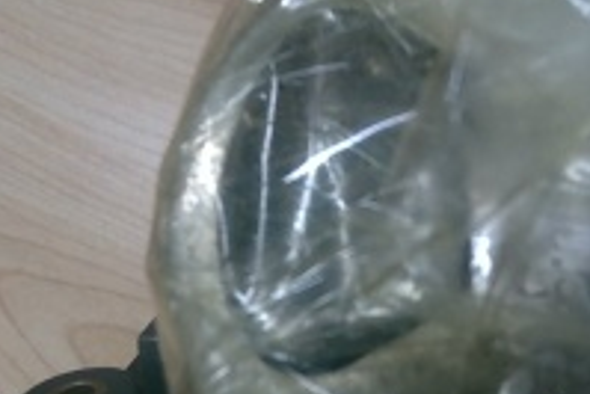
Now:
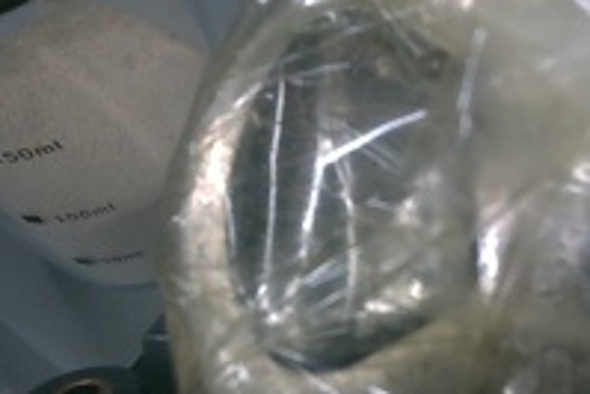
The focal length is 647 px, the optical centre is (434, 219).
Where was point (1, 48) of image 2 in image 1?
out of view
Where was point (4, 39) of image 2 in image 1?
out of view
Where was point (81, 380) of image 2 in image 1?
on the gripper
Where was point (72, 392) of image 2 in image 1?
on the gripper
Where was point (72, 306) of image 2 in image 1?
out of view
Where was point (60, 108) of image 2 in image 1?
out of view
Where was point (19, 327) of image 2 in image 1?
out of view
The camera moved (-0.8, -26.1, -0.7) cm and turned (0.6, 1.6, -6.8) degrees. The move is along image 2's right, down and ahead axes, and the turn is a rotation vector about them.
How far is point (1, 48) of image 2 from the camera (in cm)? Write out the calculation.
In image 1: out of view, so can't triangulate
Depth by eye ≈ 9.4 cm
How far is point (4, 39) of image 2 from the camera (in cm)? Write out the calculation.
In image 1: out of view, so can't triangulate
Depth by eye ≈ 9.3 cm
